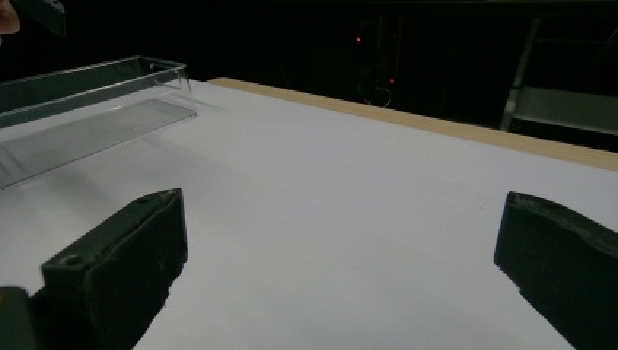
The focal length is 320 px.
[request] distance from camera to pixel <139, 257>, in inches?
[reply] 2.6 in.
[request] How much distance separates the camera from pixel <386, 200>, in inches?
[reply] 11.5 in.
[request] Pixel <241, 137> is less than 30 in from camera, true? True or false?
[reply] True.
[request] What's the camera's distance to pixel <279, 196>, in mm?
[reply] 308 mm.
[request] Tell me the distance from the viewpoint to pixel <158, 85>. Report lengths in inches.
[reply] 17.2 in.
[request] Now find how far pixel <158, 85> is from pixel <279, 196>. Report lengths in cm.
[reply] 26.3 cm.
